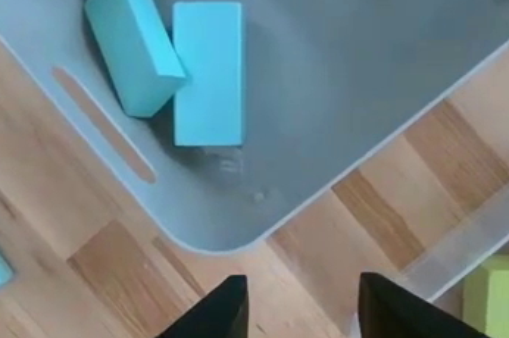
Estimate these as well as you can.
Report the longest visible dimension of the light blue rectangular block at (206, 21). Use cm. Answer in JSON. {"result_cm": 6.0}
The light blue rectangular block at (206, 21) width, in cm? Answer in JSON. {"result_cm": 2.4}
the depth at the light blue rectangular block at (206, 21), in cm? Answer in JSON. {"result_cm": 20.1}
